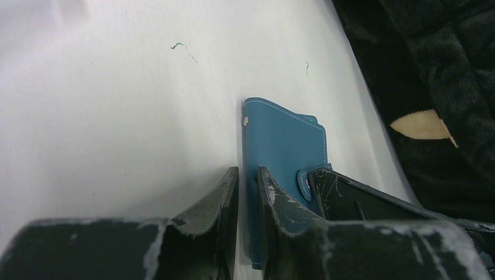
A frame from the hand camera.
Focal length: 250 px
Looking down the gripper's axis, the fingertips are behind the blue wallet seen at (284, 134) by 36 mm.
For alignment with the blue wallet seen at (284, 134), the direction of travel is right.
